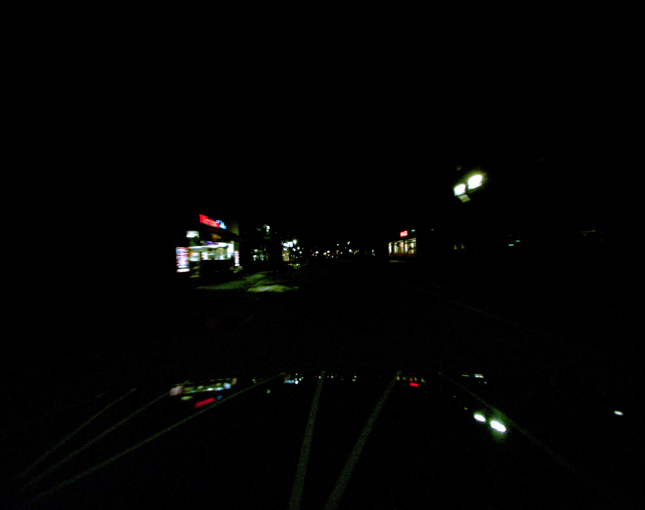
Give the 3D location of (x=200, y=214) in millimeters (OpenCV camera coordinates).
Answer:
(-7244, -2550, 13368)

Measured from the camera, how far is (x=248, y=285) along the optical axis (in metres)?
13.2

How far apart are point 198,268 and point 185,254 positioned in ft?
5.15

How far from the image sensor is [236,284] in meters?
13.9

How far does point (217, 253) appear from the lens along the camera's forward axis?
18.5m

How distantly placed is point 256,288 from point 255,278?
19.2ft

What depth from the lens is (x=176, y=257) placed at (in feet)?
36.4

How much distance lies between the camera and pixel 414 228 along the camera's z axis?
15.0 m

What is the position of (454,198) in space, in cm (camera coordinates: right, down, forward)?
(1312, -591, 2276)

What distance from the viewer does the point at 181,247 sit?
1145cm

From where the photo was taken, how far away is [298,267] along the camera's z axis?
24.9 metres

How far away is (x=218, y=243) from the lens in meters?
15.7

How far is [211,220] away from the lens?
1459 centimetres

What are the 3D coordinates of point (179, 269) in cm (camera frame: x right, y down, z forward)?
(-709, 56, 1112)
